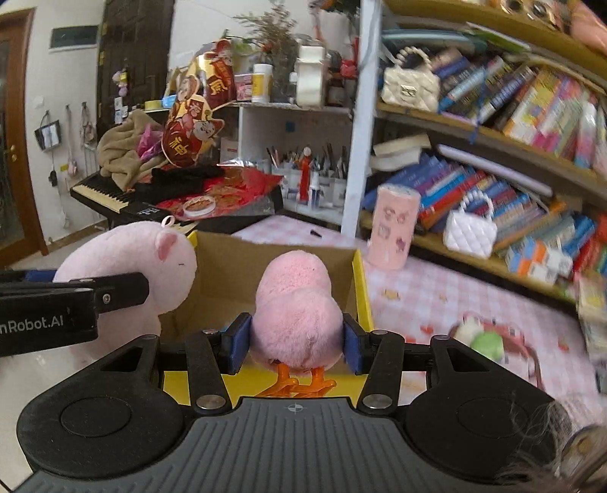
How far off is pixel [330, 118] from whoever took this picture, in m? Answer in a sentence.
The z-distance from the camera to pixel [330, 118] is 0.896 m.
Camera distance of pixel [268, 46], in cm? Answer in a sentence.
The camera sees pixel [268, 46] at a depth of 79.7 cm.
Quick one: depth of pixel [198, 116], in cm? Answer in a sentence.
The distance from the camera to pixel [198, 116] is 75.8 cm.
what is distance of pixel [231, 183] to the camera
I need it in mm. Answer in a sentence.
The camera sees pixel [231, 183] at a depth of 777 mm.
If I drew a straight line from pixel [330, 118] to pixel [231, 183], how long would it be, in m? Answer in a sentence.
The segment joining pixel [330, 118] and pixel [231, 183] has a length of 0.421 m.
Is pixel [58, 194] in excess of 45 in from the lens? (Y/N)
Y.
